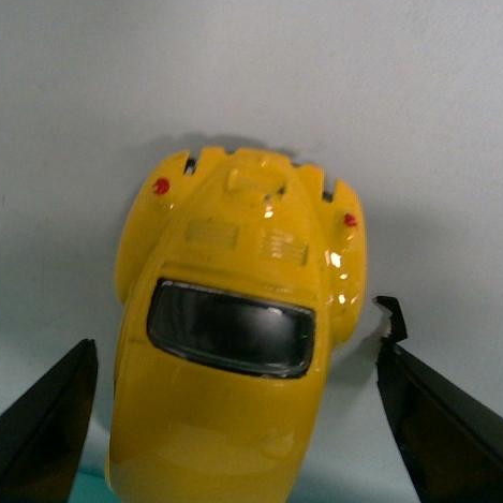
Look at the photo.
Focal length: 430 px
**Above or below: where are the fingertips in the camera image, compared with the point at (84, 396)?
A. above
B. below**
A

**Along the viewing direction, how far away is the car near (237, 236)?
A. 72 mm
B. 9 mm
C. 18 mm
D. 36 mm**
A

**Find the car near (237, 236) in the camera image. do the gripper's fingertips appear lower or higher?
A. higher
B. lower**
B

